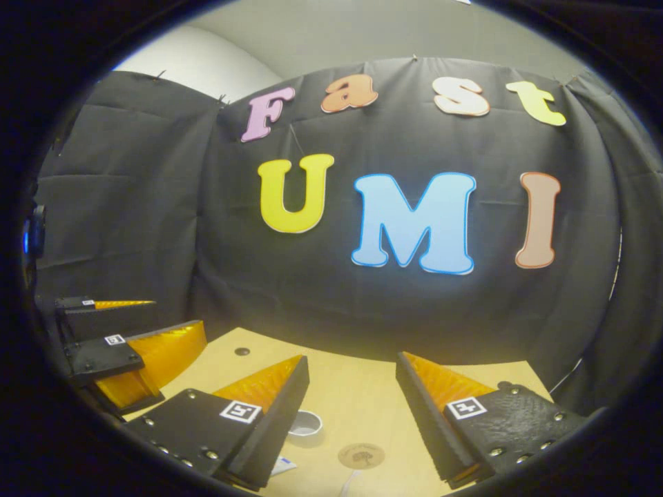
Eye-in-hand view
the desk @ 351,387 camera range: 0.49 m.
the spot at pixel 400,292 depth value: 0.59 m.
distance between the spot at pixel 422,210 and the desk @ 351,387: 0.58 m.
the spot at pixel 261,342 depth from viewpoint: 0.71 m.
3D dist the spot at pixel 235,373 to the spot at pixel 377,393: 0.40 m.
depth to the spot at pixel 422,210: 0.56 m.
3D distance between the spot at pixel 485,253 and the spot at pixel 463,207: 0.15 m.
